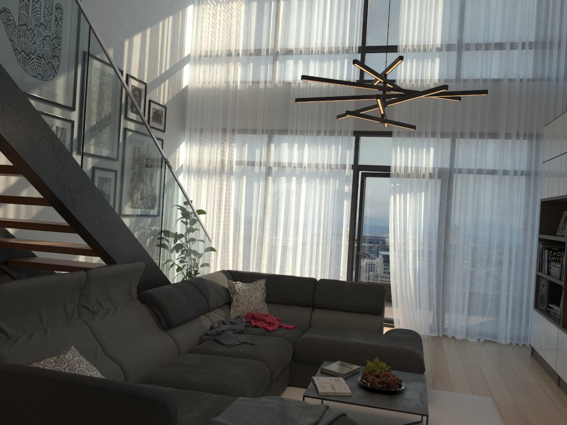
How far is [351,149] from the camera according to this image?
6.18 m

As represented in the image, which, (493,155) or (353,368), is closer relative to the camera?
(353,368)

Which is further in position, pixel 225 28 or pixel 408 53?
pixel 225 28

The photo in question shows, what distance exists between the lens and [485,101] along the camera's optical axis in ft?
19.0

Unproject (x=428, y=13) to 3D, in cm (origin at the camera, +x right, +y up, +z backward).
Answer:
(178, 245, -603)

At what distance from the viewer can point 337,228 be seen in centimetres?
617

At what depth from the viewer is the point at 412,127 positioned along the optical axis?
3205mm

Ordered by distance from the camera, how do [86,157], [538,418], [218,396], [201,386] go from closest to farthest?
[218,396]
[201,386]
[86,157]
[538,418]

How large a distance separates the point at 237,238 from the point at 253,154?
115 centimetres

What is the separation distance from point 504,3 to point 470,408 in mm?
4673

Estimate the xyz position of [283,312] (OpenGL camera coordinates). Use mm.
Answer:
(-3, -936, -4597)

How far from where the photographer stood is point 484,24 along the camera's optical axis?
5.80 metres

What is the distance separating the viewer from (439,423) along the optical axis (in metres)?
3.37

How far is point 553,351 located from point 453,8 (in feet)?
13.0

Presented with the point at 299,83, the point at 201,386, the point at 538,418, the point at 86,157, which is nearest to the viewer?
the point at 201,386

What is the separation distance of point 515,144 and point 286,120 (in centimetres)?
281

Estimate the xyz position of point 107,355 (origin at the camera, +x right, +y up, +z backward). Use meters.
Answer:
(-1.02, -0.83, -2.84)

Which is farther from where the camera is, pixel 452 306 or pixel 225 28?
pixel 225 28

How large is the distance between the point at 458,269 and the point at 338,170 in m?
1.90

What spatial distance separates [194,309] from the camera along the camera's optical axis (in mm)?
3800

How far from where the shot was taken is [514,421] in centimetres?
350

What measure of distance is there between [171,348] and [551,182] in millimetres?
3933

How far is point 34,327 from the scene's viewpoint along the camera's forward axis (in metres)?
2.53
